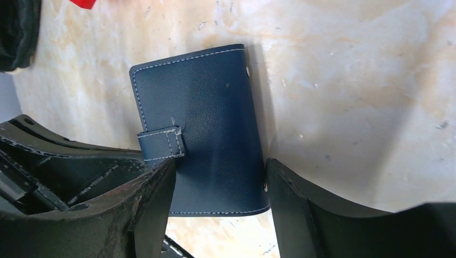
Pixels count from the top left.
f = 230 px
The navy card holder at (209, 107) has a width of 7.9 cm.
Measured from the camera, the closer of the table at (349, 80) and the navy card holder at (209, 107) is the table.
